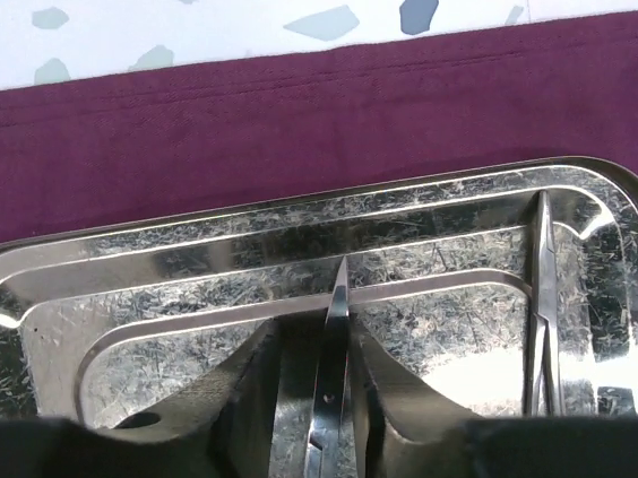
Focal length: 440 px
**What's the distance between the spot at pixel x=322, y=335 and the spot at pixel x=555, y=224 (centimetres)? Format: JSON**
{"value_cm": 8.9}

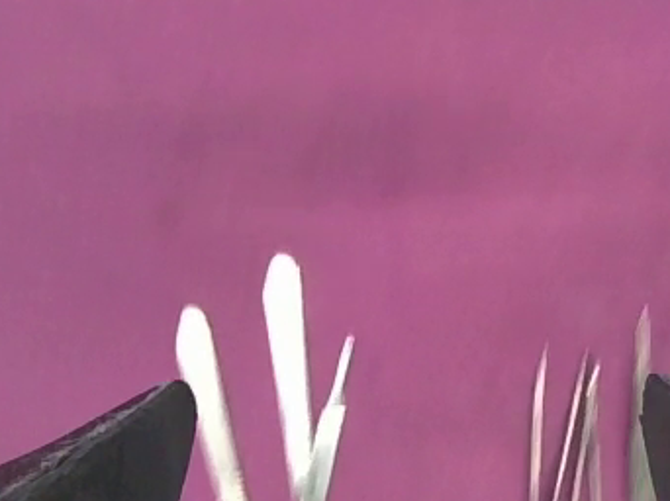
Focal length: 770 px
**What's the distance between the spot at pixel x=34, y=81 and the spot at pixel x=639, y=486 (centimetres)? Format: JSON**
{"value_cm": 27.4}

